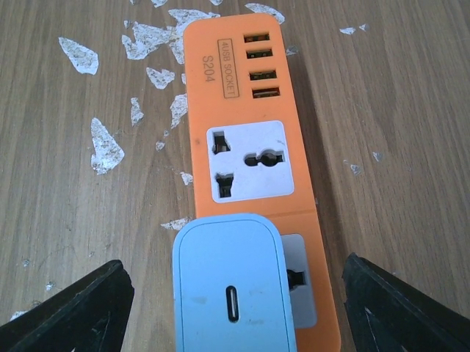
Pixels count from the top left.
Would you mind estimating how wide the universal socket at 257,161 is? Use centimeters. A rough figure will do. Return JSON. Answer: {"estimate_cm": 3}
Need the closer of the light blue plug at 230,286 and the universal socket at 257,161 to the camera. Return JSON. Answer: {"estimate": "light blue plug"}
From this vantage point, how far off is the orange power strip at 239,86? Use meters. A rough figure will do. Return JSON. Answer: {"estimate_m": 0.13}
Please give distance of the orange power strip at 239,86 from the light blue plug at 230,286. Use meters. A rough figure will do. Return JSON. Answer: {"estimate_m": 0.09}
